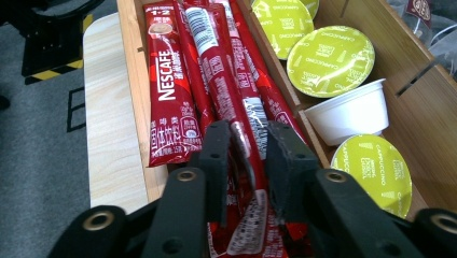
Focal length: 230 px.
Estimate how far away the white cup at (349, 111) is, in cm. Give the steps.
Physical size ≈ 2.4 cm
Endpoints: (343, 93), (356, 133)
Apparent size = √((356 - 343)² + (133 - 93)²) = 42 px
Depth = focal length · physical size / apparent size = 230 · 2.4 / 42 = 13.1 cm
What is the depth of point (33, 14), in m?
1.043
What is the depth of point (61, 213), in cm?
83.5
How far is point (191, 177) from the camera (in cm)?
6.8
